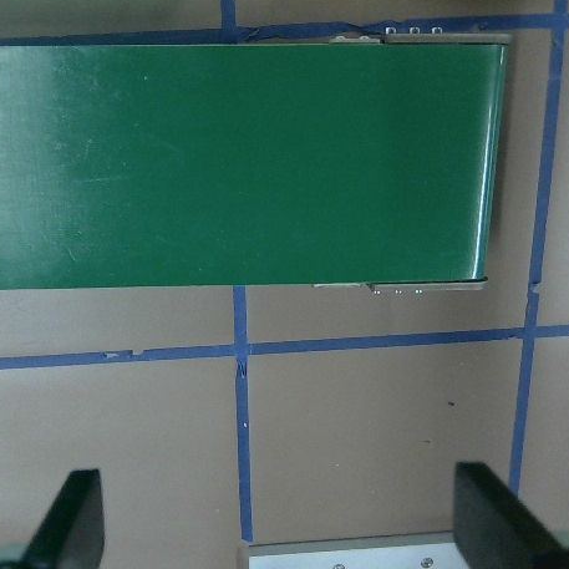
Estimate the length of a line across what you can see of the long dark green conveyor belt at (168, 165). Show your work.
True span ≈ 14.6 cm
Endpoints: (166, 46), (170, 284)
Span in pixels = √((170 − 166)² + (284 − 46)²) = 238 px
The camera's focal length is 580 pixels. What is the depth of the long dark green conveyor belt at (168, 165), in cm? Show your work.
Distance = focal length × true span / span in pixels = 580 × 14.6 / 238 = 35.6 cm
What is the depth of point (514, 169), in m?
0.439
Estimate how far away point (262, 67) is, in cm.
34.8
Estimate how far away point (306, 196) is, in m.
0.369
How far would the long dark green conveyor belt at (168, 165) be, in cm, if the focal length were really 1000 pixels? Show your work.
Distance = focal length × true span / span in pixels = 1000 × 14.6 / 238 = 61.3 cm
